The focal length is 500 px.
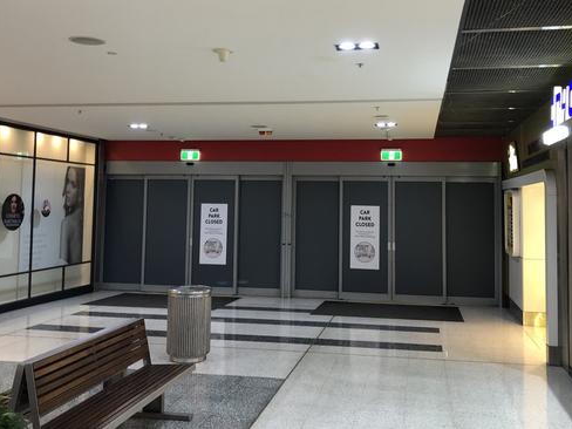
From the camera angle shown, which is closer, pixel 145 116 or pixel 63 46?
pixel 63 46

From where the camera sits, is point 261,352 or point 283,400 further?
point 261,352

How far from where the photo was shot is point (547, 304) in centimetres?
539

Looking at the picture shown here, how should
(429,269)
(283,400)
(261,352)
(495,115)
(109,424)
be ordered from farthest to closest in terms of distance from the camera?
(429,269), (495,115), (261,352), (283,400), (109,424)

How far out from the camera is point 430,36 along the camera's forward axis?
400cm

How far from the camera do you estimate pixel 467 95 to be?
5939 mm

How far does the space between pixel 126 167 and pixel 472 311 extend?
7.30 meters

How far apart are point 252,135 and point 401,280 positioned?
392 centimetres

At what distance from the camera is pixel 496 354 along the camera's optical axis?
18.8ft

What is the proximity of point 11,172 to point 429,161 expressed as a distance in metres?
7.28

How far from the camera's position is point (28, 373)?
2.71m

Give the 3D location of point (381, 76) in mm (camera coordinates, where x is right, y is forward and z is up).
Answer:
(1009, 5206, 1452)

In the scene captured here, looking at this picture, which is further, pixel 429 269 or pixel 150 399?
pixel 429 269

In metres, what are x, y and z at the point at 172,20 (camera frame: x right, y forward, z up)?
(-0.86, 3.81, 1.48)

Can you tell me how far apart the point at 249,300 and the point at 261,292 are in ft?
2.08

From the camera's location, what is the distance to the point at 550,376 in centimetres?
493

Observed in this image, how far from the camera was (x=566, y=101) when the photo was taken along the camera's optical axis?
14.8ft

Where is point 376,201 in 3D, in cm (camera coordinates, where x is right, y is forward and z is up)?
(175, 951, 26)

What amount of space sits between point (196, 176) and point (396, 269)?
441 centimetres

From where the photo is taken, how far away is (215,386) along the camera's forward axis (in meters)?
4.56

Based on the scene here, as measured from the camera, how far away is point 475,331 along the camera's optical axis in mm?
6943

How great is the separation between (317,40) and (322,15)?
518mm

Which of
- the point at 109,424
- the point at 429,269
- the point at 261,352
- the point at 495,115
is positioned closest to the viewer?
the point at 109,424
